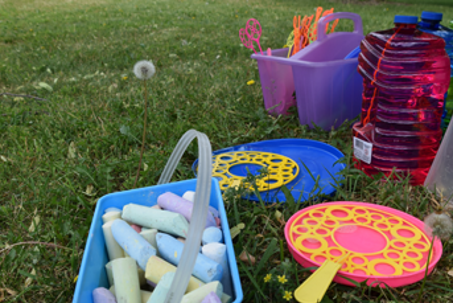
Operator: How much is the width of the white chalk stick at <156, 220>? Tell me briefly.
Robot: About 2.5 cm.
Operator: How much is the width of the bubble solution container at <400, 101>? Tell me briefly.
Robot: About 14.2 cm.
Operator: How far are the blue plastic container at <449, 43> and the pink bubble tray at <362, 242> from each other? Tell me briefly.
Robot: About 51.2 cm, straight-line.
